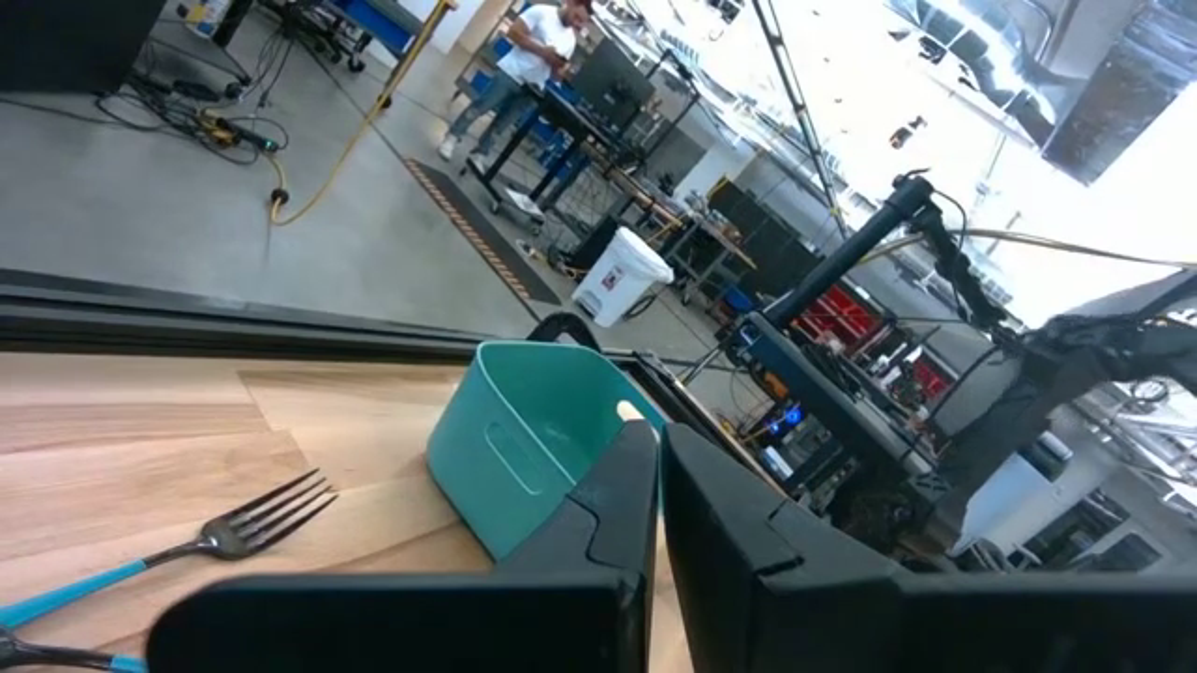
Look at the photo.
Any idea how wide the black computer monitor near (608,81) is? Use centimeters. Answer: 49.7
